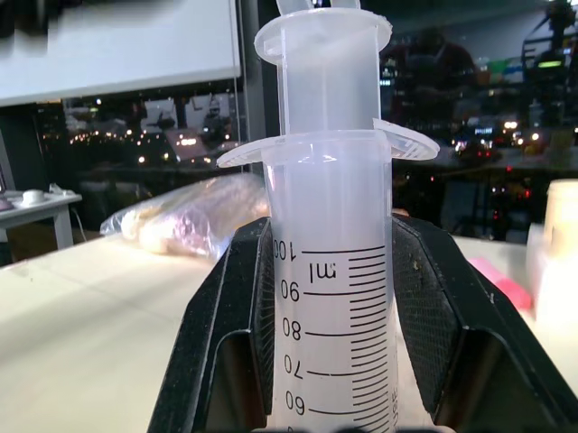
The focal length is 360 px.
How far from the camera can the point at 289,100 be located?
0.313 feet

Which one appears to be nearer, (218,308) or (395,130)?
(218,308)

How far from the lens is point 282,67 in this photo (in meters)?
0.095

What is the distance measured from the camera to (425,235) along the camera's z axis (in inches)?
3.22

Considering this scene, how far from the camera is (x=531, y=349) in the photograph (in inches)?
2.20

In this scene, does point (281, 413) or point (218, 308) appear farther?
point (281, 413)

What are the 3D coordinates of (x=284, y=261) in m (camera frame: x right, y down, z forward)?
(0.000, 0.011, 0.092)

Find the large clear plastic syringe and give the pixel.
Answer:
(326, 271)

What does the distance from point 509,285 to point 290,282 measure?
1.170ft

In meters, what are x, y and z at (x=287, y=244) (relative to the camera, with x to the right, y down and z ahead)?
(0.001, 0.007, 0.092)

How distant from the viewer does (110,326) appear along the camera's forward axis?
383mm

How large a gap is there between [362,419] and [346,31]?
98 mm

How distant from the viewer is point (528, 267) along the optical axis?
0.367 m

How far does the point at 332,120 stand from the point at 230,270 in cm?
4.7

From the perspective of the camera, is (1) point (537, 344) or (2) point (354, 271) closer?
(1) point (537, 344)

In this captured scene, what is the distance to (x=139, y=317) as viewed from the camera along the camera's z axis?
15.74 inches

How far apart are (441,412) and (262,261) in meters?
0.045

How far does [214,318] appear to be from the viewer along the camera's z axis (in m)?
0.062
